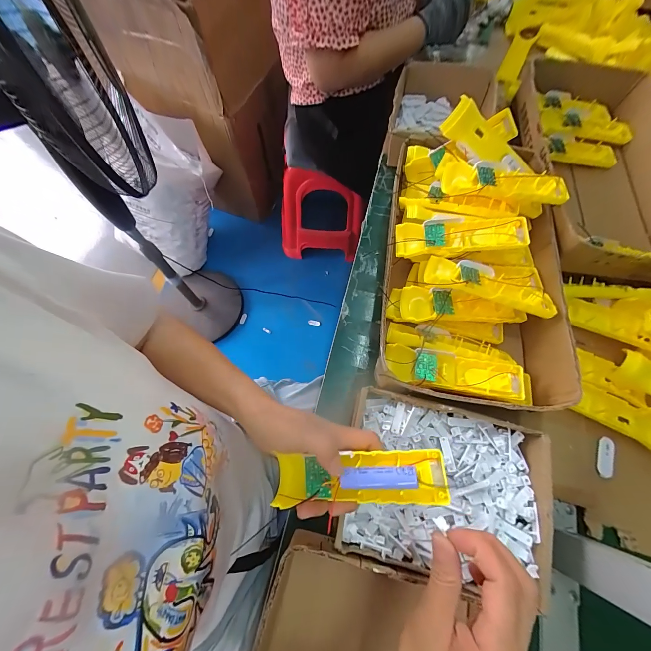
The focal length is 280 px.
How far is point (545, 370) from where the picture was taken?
1.188ft

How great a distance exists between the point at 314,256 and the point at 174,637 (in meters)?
1.243

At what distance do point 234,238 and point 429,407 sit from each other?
1.368 meters

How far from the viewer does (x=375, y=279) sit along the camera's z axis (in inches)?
18.59

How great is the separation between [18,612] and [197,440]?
11.7 cm

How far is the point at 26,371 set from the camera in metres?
0.152

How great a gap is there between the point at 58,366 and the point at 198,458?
11.8cm

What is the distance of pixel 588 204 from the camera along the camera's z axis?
52.8 centimetres

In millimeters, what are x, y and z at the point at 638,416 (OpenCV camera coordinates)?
(410, 119, 368)

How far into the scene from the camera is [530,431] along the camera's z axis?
0.311 metres

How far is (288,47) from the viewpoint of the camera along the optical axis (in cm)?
67.0

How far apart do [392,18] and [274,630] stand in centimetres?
104.6

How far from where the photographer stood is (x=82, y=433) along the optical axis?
17.2 cm

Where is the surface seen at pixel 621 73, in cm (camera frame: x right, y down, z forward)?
(52.1, -44.5, 49.6)

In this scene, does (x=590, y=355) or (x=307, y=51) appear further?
(x=307, y=51)

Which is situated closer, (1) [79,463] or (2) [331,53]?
(1) [79,463]

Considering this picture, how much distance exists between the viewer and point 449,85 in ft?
1.992

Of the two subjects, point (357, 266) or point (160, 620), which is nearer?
point (160, 620)

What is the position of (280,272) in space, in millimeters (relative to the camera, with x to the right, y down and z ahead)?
(-223, -263, 1409)

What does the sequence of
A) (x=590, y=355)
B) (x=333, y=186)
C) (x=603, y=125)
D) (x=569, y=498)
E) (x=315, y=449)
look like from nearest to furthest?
(x=315, y=449), (x=569, y=498), (x=590, y=355), (x=603, y=125), (x=333, y=186)

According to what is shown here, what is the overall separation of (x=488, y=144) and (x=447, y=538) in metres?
0.495

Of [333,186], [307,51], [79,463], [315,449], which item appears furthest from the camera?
[333,186]

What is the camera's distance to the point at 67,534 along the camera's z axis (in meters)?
0.155
